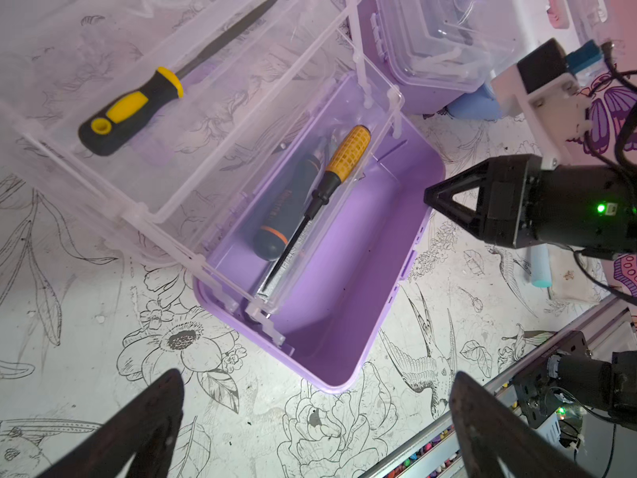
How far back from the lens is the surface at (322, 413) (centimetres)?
Around 28.5 centimetres
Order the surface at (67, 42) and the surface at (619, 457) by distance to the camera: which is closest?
The surface at (67, 42)
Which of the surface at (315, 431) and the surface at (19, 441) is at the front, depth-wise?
The surface at (19, 441)
